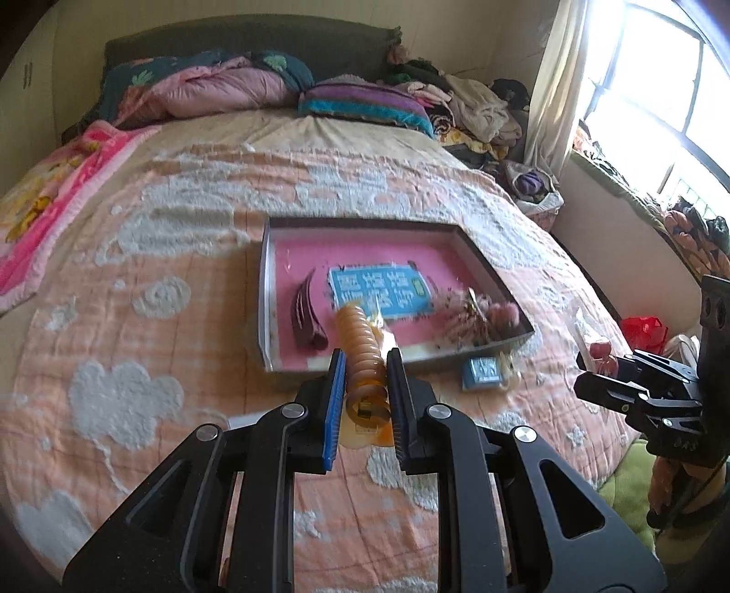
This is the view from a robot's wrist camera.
Query: depth of the spot at pixel <188, 271>
(Unit: mm) A rough figure will do. Leave out the unit.
Result: 300
Query: Quick one: depth of the spot at pixel <334, 531>? (Unit: mm) A rough figure will do. Leave out the unit.
Result: 155
Query: Give me the depth of the spot at pixel <363, 337>. (Unit: mm) A rough figure will do. Leave out the unit.
Result: 132
Query: Estimate the distance between the camera and the spot at pixel <563, 442>. (Unit: mm) A rough figure will do. Leave out the unit.
Result: 234
Query: How far does the camera sit from the spot at pixel <361, 454>? (Unit: mm) A rough figure will do. Leave out the unit.
Result: 205
Query: Would you say the spot at pixel <224, 419> is behind the spot at pixel <197, 200>, depth-wise, from the camera's view?
Result: No.
